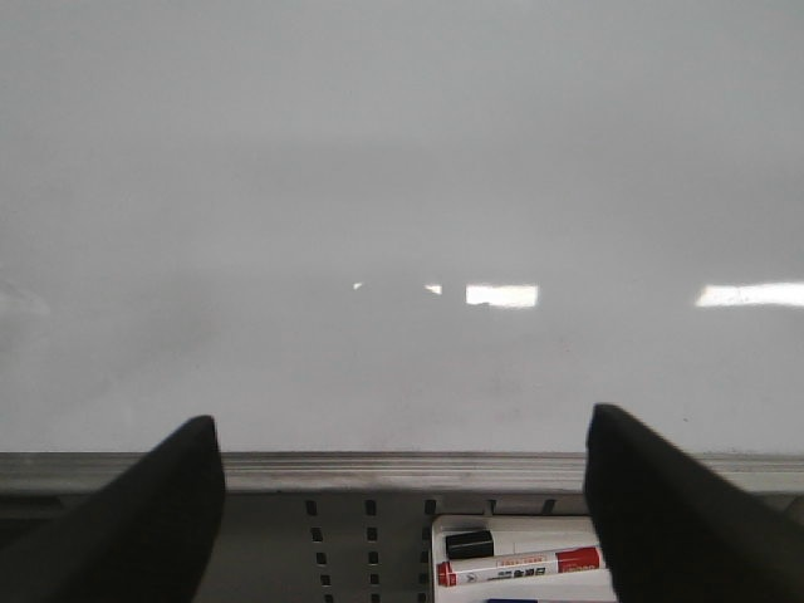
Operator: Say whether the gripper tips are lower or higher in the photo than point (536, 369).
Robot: Lower.
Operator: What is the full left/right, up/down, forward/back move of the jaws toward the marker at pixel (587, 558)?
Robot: Right by 120 mm; down by 235 mm; forward by 216 mm.
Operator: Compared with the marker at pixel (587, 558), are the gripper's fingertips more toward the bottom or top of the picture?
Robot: Top.
